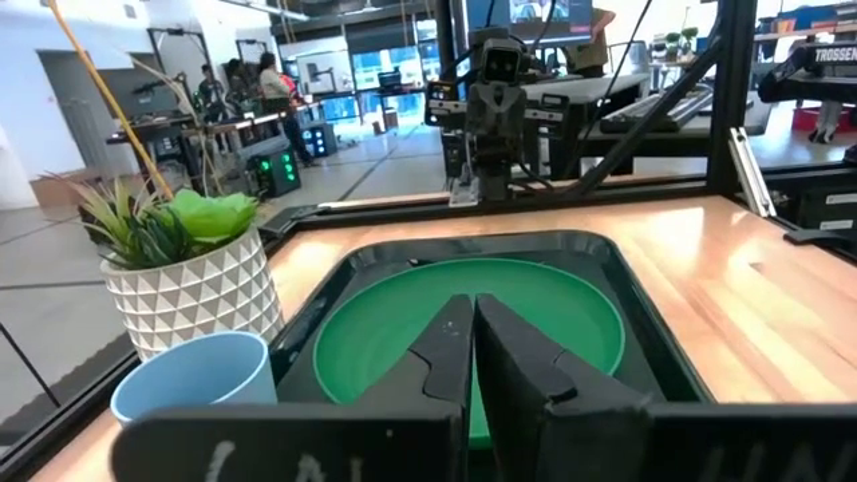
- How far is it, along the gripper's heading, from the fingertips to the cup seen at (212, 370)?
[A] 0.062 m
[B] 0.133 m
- [B] 0.133 m
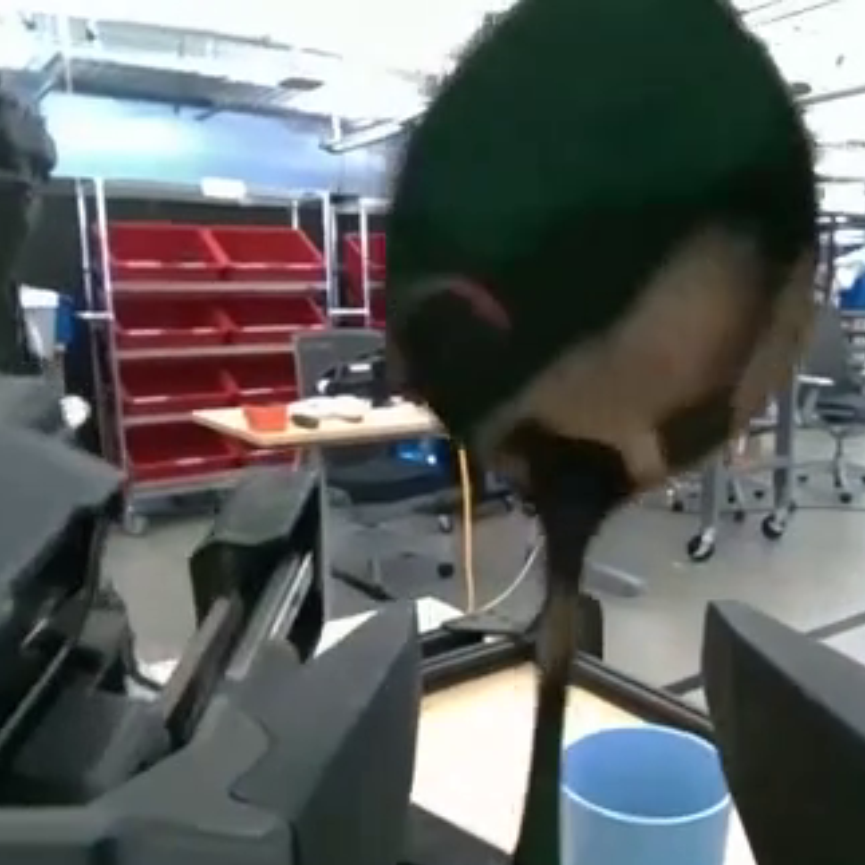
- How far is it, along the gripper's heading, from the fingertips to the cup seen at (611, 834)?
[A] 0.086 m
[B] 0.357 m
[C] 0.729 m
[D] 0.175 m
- [D] 0.175 m
